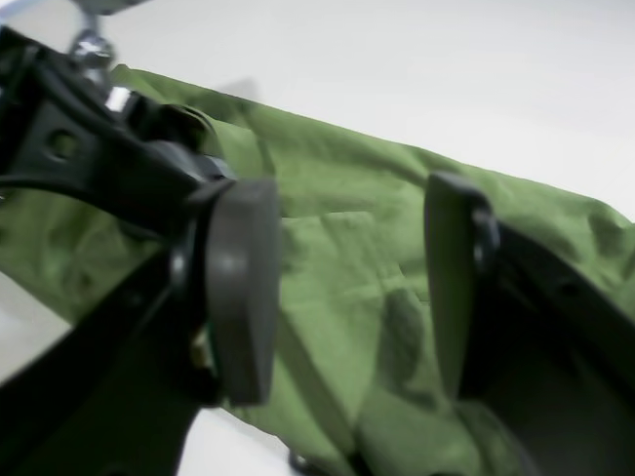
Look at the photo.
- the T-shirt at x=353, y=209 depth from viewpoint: 33.0 cm.
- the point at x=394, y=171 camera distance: 33.6 cm.
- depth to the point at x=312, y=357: 29.3 cm.
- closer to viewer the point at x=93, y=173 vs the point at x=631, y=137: The point at x=93, y=173.
